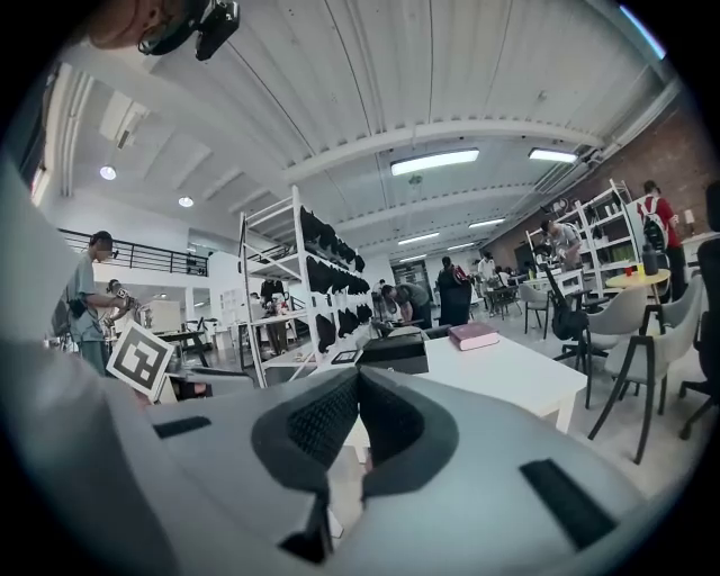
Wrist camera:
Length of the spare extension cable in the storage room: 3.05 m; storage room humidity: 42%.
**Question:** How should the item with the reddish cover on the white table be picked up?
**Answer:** Grip it firmly by opposite edges.

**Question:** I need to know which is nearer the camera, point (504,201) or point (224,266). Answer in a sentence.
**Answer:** Out of point (504,201) and point (224,266), closest to the camera is point (504,201).

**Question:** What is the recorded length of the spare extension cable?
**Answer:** The spare extension cable is recorded as 3.05 m long.

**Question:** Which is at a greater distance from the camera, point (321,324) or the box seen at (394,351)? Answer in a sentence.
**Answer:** Seen from the camera, of point (321,324) and the box seen at (394,351) the further one is point (321,324).

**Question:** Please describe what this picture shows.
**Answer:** A wide-angle view past a gripper shows a busy workshop with white tables, chairs, shelving racks holding dark items, and several people standing or working.

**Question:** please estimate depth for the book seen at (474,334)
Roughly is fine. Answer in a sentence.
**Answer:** From where the picture was taken, the book seen at (474,334) is about 2 ft away.

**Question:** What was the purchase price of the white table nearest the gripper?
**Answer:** The price of the table cannot be determined from the photo.

